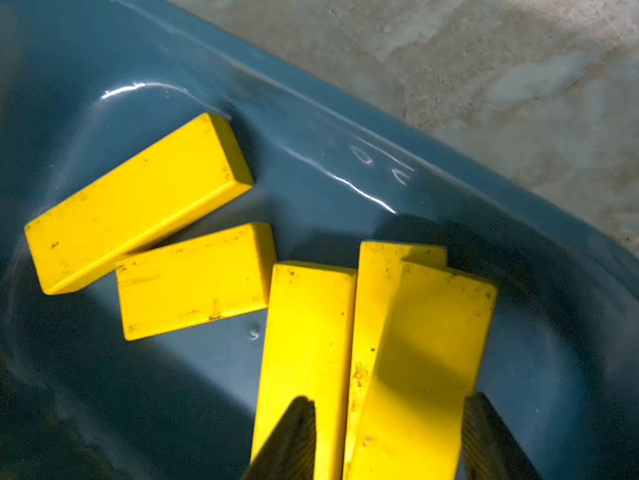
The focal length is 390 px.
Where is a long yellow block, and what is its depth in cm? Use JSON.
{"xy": [189, 174], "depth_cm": 13.8}
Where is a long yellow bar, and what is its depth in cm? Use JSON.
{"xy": [307, 338], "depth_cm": 12.4}
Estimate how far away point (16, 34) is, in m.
0.138
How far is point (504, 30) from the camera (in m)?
0.142
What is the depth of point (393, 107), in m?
0.145
